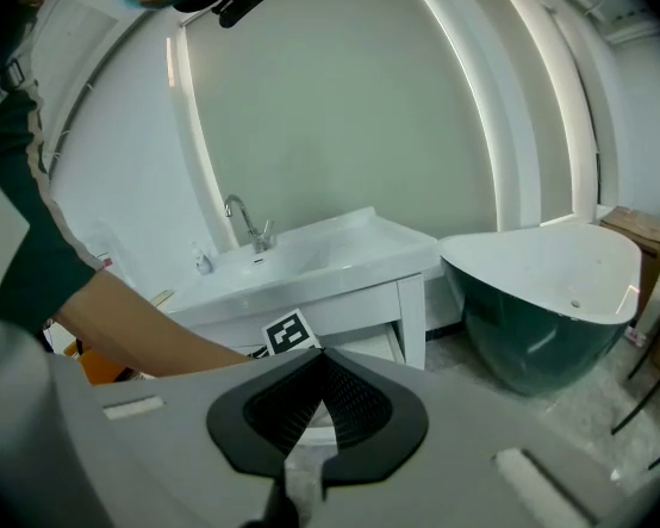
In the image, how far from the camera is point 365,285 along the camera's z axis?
0.31 meters

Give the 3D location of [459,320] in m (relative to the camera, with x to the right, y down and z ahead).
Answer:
(0.744, 0.322, 0.891)

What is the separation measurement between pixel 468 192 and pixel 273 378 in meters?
1.17

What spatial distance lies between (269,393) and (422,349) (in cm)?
41.5

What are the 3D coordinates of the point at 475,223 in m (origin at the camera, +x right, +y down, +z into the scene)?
(0.846, -0.234, 0.873)

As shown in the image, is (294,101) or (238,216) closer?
(294,101)

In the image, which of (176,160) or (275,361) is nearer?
(275,361)

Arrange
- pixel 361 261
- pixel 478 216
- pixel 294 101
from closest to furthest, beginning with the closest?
pixel 361 261, pixel 294 101, pixel 478 216

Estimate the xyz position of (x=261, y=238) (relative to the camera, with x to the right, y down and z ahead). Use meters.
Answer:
(-0.275, -0.101, 0.694)

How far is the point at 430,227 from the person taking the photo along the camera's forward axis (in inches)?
35.38

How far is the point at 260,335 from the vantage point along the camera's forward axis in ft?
1.20

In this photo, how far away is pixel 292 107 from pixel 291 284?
2.944ft

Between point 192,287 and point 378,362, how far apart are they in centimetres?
83.5

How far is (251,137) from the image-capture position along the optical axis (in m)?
0.77

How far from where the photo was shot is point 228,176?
2.750 feet

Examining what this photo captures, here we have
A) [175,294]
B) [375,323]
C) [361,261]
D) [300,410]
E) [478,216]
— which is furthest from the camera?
[478,216]

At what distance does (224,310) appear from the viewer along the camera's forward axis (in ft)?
1.10

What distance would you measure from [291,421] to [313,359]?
0.04 m

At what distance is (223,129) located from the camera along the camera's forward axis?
743 mm

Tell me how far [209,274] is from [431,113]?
4.408 ft

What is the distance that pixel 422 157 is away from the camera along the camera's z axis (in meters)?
0.78

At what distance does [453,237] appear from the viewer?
69.2cm

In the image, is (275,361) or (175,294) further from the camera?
(175,294)
